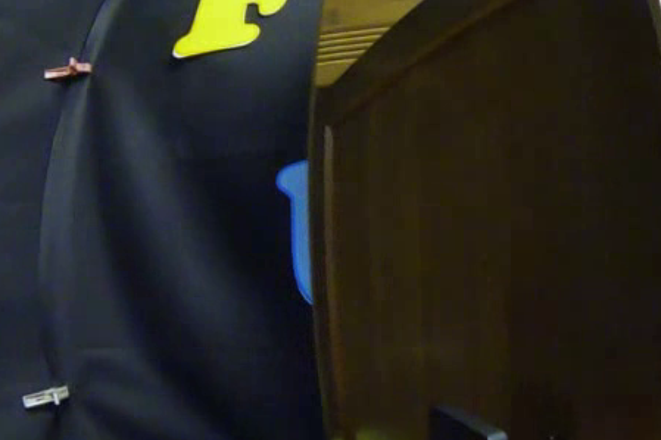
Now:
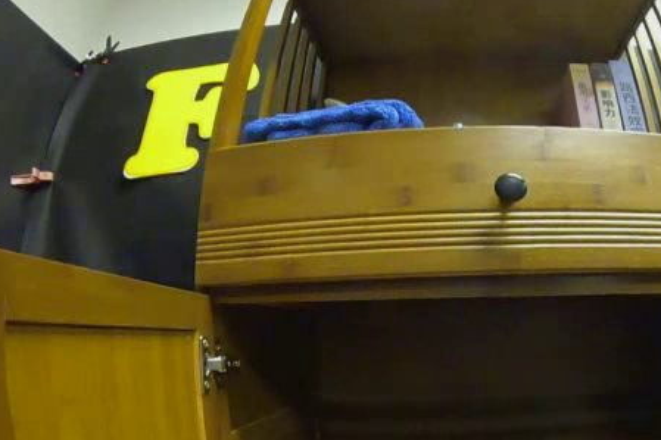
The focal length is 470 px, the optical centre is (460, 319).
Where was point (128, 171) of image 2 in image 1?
[178, 51]
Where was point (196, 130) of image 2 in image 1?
[256, 8]
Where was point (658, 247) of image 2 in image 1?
out of view
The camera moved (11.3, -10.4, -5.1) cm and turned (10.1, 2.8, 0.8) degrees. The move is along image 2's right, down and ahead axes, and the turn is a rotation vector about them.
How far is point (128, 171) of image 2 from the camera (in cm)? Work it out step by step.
Same point in image 1: (178, 51)
Lens distortion: too large to triangulate
Depth ≈ 77.3 cm
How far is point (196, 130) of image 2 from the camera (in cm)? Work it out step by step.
Same point in image 1: (256, 8)
Lens distortion: too large to triangulate
Depth ≈ 80.6 cm
